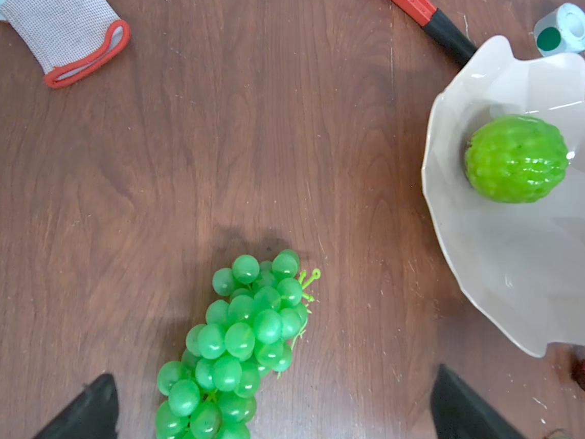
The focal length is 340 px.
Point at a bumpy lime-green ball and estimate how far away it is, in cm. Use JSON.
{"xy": [518, 152], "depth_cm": 28.2}
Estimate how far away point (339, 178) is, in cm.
30.6
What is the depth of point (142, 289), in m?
0.25
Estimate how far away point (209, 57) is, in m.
0.29
